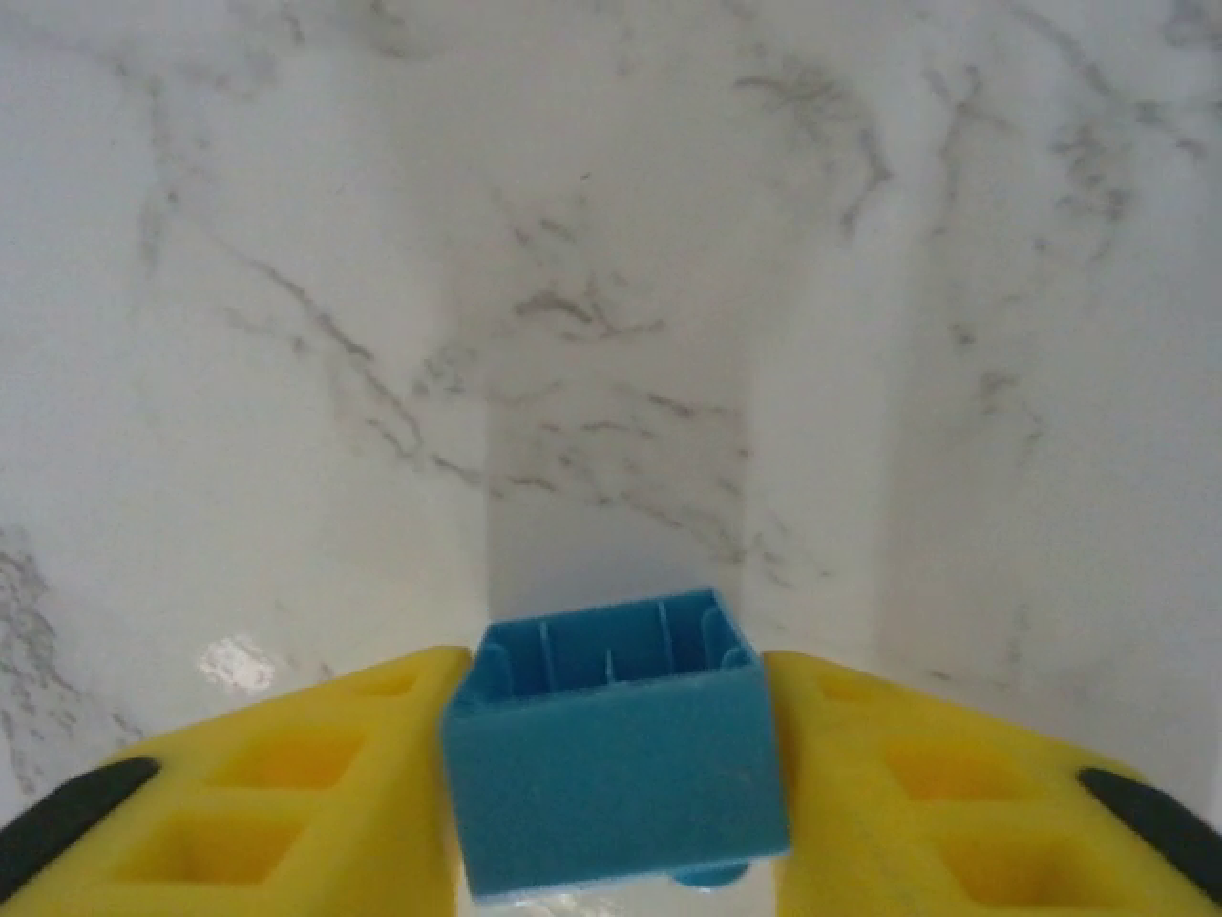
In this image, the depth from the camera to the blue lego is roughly 7.2cm.
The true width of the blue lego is 3.1cm.
